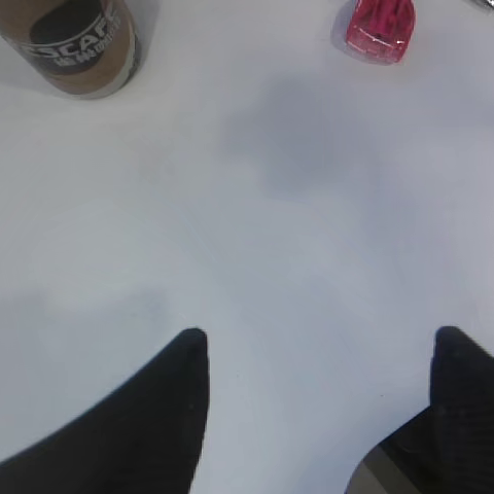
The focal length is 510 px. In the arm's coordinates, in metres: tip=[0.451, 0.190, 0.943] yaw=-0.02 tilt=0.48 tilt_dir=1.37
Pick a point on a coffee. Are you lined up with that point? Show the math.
Coffee: pixel (80, 43)
Spot straight below the gripper: (289, 317)
Offset right in the image ≈ -0.099 m
Offset up in the image ≈ 0.127 m
Image right, in the arm's axes = (cos(yaw), sin(yaw)) = (cos(-0.02), sin(-0.02)) = (1.000, -0.020)
Image up, in the arm's axes = (-sin(yaw), cos(yaw)) = (0.020, 1.000)
Move = offset right × image right + offset up × image up = -0.099 × (1.000, -0.020) + 0.127 × (0.020, 1.000) = (-0.096, 0.129) m
Goal = tip + move = (0.451, 0.190) + (-0.096, 0.129) = (0.355, 0.319) m
Length of the move = √((-0.096)² + 0.129²) = 0.161 m
Lined up (within 0.02 m)? 0.161 ≥ 0.02, so no
